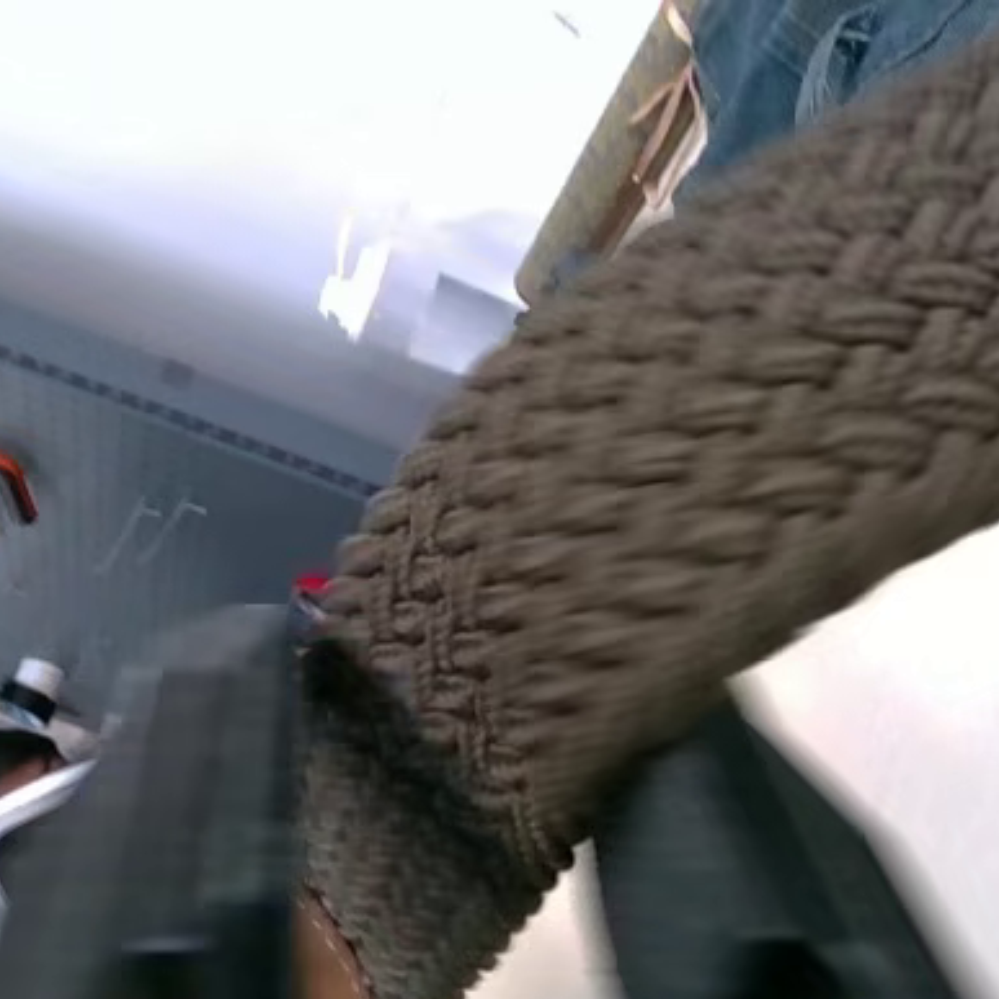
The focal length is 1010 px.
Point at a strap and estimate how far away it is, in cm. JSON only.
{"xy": [757, 440], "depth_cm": 6.6}
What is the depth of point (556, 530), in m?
0.071
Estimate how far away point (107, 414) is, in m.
0.936
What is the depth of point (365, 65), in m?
0.756
